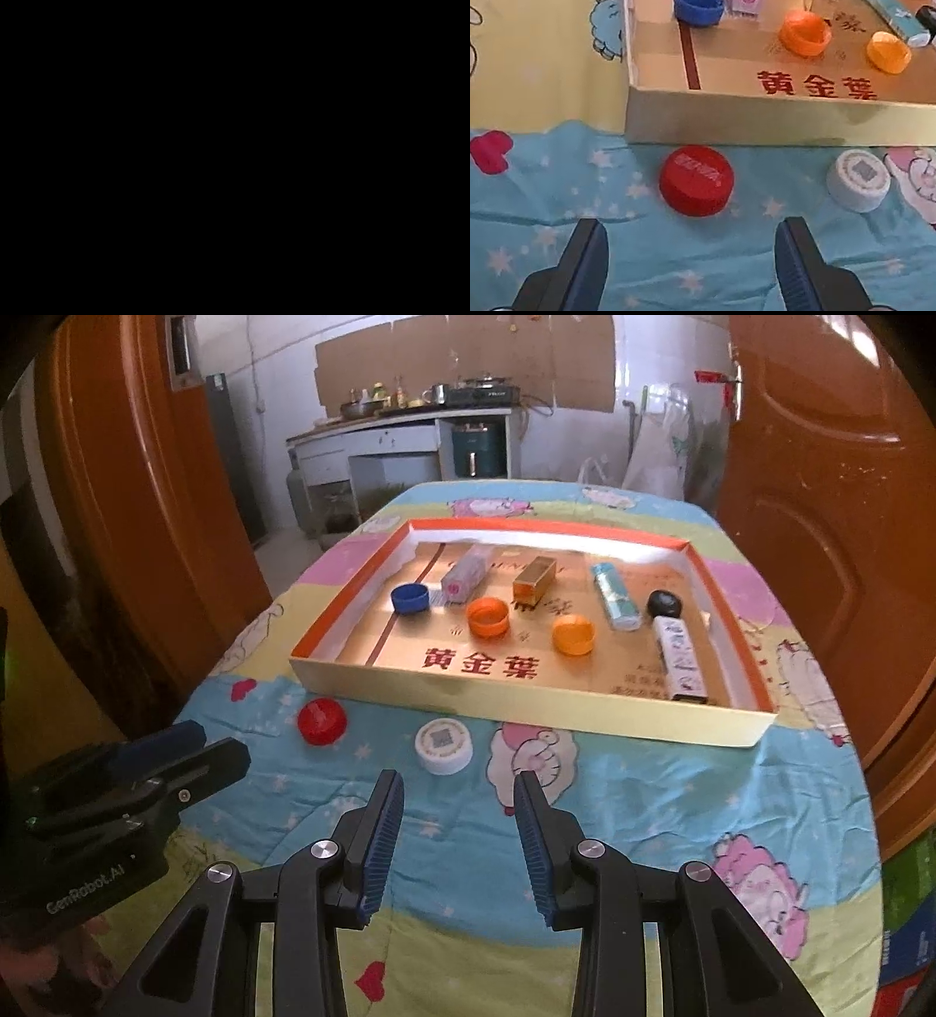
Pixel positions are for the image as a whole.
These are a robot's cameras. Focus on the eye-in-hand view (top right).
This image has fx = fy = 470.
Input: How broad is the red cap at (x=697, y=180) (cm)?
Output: approximately 3.0 cm
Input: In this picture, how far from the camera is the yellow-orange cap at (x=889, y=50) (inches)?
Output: approximately 11.1 in
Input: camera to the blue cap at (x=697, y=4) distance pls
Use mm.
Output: approximately 279 mm
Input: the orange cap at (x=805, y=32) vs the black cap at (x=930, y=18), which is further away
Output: the black cap
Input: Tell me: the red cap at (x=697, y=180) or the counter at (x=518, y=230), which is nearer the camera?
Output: the counter
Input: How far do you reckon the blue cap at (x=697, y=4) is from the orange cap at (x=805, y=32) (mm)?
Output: approximately 69 mm
